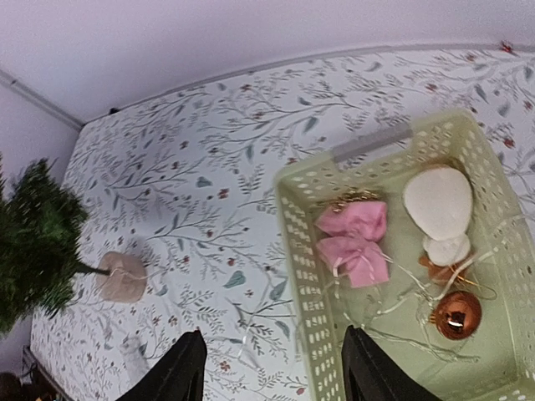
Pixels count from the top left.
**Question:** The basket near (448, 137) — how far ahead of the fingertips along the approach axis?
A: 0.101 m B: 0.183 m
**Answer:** B

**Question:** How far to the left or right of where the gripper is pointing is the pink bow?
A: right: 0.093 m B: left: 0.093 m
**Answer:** A

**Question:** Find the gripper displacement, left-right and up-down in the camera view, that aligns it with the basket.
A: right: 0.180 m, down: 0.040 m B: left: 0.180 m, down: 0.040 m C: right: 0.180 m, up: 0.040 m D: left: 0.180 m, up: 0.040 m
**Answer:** C

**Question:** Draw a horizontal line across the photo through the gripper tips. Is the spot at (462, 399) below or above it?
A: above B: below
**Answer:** B

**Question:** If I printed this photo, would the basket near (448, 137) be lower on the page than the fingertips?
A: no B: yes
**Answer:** A

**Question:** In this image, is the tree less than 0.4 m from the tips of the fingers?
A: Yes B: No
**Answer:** A

